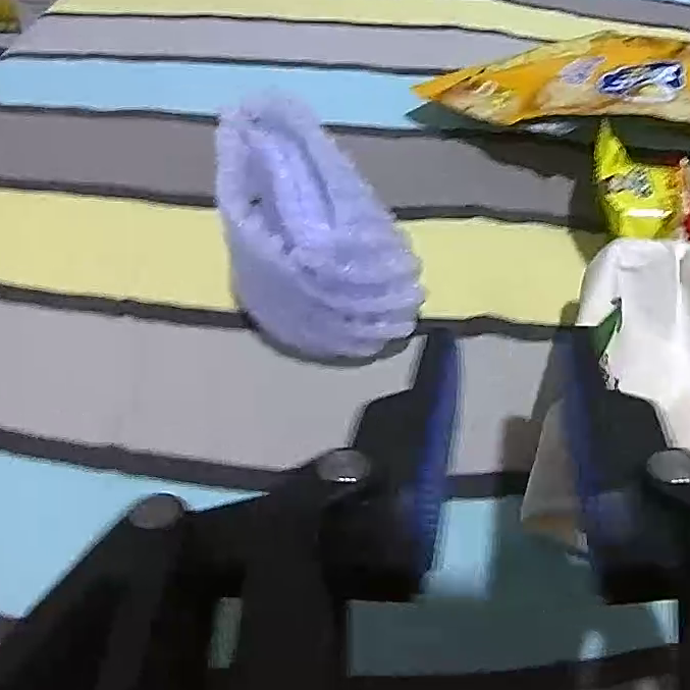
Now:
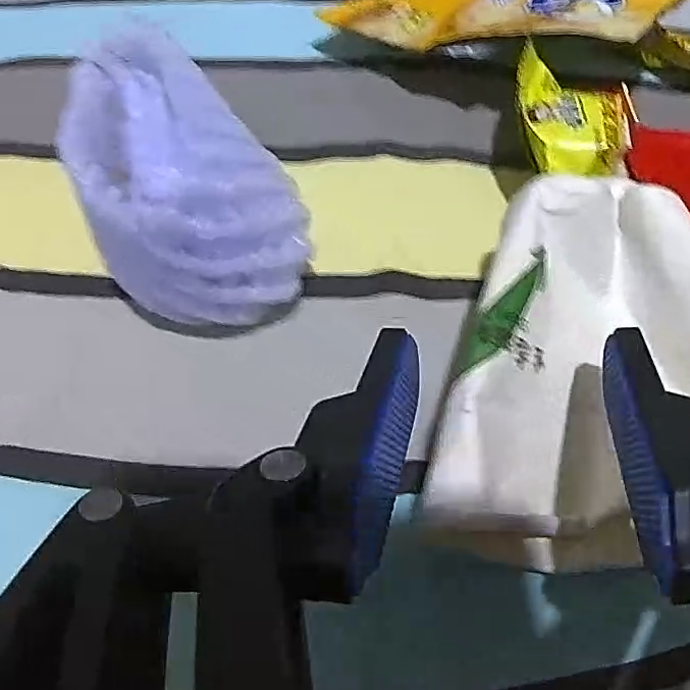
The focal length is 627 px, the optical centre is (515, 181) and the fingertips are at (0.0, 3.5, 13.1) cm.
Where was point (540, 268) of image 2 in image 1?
[618, 315]
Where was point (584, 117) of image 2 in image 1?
[651, 188]
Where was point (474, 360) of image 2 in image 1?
[559, 392]
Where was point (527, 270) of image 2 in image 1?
[607, 316]
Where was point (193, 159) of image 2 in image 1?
[336, 214]
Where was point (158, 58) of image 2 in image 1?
[298, 125]
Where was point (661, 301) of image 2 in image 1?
out of view
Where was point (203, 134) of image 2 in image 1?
[340, 192]
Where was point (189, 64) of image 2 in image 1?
[320, 131]
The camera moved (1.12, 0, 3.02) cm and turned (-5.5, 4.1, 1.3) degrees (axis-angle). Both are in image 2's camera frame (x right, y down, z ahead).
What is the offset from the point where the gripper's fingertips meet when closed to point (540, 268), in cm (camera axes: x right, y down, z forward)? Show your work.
Match in image 1: (618, 315)
Lens distortion: too large to triangulate
Estimated depth ≈ 13.9 cm
Right of the camera = (x - centre x) * depth / focal length = (540 - 515) * 13.9 / 627 = 0.6 cm
Down from the camera = (y - centre y) * depth / focal length = (268 - 181) * 13.9 / 627 = 1.9 cm
From the fingertips = (right, down, depth) - fingertips = (0.6, 1.9, 13.9) - (0.0, 3.5, 13.1) = (0.6, -1.6, 0.8) cm
Between the fingers? maybe
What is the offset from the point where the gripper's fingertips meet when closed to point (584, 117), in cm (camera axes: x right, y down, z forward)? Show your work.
Match in image 1: (651, 188)
Lens distortion: too large to triangulate
Estimated depth ≈ 18.5 cm
Right of the camera = (x - centre x) * depth / focal length = (584 - 515) * 18.5 / 627 = 2.0 cm
Down from the camera = (y - centre y) * depth / focal length = (117 - 181) * 18.5 / 627 = -1.9 cm
From the fingertips = (right, down, depth) - fingertips = (2.0, -1.9, 18.5) - (0.0, 3.5, 13.1) = (2.0, -5.4, 5.4) cm
Between the fingers? no
